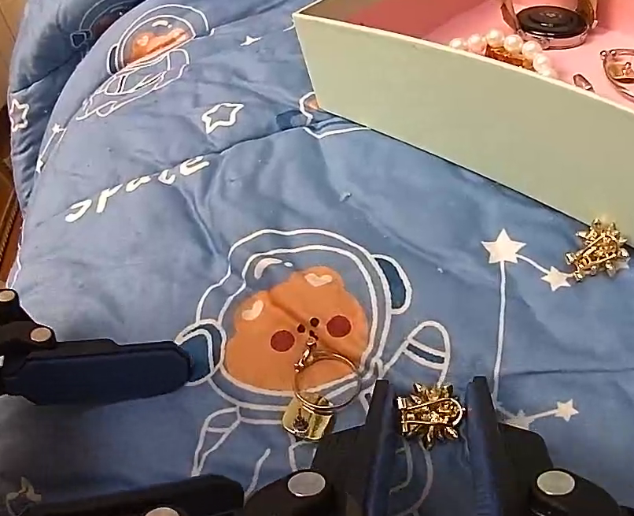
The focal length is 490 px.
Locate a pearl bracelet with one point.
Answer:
(502, 40)

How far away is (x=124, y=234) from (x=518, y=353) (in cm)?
15.7

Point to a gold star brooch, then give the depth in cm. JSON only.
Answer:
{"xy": [432, 412], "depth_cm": 11.7}

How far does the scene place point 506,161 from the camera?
149 millimetres

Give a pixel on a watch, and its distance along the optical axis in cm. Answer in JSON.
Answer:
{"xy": [549, 12], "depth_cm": 21.3}

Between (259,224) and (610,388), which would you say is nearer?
(610,388)

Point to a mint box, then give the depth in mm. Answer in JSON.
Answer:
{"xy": [513, 130], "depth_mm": 137}

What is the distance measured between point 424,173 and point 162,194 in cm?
11.1

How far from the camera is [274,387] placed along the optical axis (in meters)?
0.14

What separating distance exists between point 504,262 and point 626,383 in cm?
5.3

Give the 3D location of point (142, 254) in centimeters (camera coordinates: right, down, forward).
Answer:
(-6.9, -0.2, 18.2)

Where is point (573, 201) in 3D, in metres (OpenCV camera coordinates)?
(0.080, -0.019, 0.136)

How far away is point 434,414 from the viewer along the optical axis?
117 mm

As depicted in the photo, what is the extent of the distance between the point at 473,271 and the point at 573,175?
0.04 meters

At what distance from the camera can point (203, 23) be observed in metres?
0.29

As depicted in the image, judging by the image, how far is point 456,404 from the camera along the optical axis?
0.12 meters

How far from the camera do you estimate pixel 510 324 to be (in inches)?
4.99

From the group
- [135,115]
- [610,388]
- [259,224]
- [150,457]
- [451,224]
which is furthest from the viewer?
[135,115]

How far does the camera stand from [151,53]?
0.29 metres

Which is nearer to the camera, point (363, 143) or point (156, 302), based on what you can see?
point (156, 302)

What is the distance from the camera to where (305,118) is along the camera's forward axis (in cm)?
21.5
